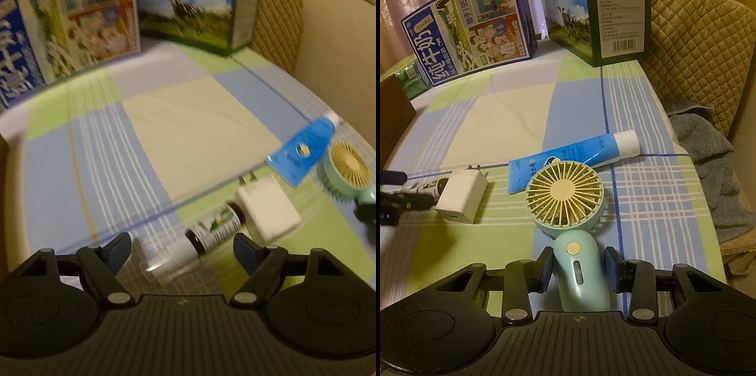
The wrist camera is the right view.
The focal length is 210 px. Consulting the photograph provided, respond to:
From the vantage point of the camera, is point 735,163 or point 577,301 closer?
point 577,301

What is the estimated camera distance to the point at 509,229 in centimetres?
19.4

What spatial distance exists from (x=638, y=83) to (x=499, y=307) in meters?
0.343

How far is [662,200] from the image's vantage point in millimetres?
189

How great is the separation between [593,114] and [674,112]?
0.367m

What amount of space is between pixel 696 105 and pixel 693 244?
0.502 metres

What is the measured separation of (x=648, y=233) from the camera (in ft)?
0.566

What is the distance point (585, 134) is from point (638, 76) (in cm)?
16.9

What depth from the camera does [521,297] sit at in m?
0.066

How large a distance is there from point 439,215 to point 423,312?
7.81 inches

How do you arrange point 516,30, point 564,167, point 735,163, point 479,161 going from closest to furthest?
1. point 564,167
2. point 479,161
3. point 516,30
4. point 735,163

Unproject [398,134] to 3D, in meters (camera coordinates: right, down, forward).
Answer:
(-0.347, -0.114, 0.332)

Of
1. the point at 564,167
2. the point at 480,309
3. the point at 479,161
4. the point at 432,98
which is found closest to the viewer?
the point at 480,309

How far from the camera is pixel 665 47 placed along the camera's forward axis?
42.0 cm

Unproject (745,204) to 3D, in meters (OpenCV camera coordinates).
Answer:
(0.510, 0.039, 0.467)

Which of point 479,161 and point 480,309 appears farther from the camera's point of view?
point 479,161

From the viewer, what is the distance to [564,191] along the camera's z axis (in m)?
0.152

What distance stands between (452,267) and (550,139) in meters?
0.179

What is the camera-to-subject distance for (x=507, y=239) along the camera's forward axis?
0.189 meters

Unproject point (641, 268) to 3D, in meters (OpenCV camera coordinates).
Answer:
(0.032, 0.035, 0.086)

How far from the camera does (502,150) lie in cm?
25.6

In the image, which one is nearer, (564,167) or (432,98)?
(564,167)

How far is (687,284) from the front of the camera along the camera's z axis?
6.6 centimetres
